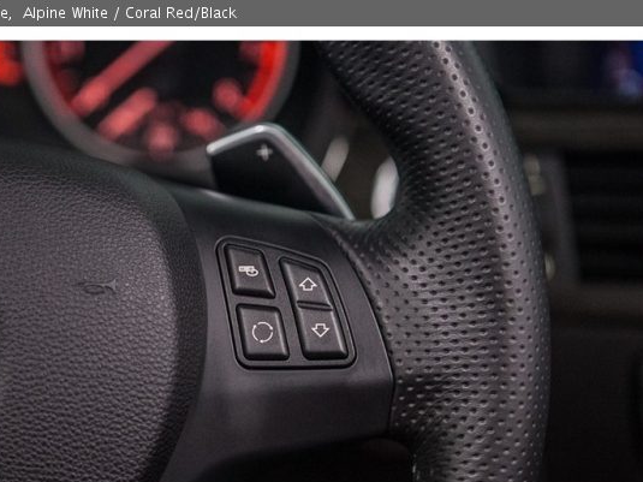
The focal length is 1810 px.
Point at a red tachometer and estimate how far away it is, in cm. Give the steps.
Position in the image: (158, 91)
Edges: (40, 99), (290, 82)
Size in pixels = sqrt((290 - 40)^2 + (99 - 82)^2) = 251 px
Physical size ≈ 9.0 cm
Depth = focal length * physical size / size in pixels = 1810 * 9.0 / 251 = 64.9 cm
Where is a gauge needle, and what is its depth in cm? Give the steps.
Position in the image: (115, 76)
Edges: (72, 109), (170, 40)
Size in pixels = sqrt((170 - 72)^2 + (109 - 40)^2) = 120 px
Physical size ≈ 4.3 cm
Depth = focal length * physical size / size in pixels = 1810 * 4.3 / 120 = 64.9 cm
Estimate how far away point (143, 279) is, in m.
0.283
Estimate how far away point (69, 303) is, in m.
0.279
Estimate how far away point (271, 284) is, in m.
0.290
